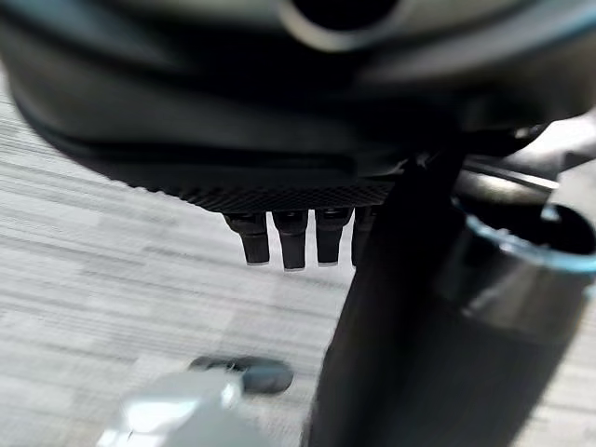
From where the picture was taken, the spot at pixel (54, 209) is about 23 in away.
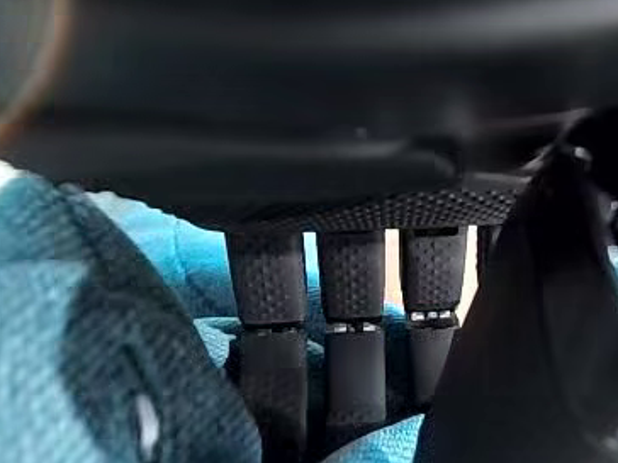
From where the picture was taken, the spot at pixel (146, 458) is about 3 in away.
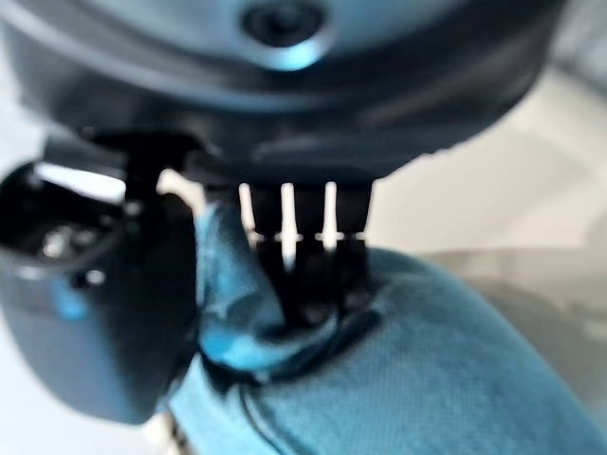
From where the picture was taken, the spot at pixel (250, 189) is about 5 in away.
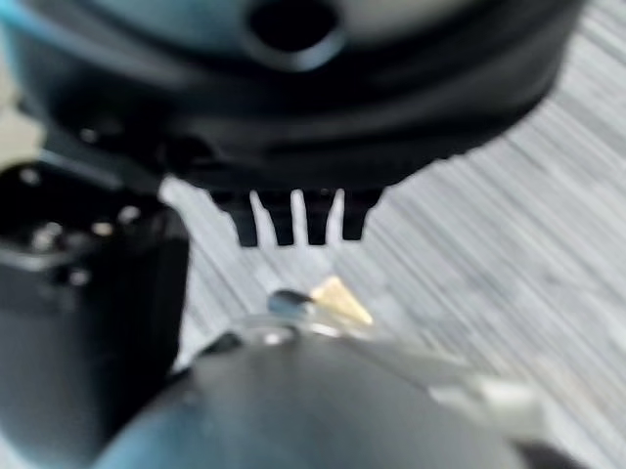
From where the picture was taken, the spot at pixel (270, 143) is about 2 in away.
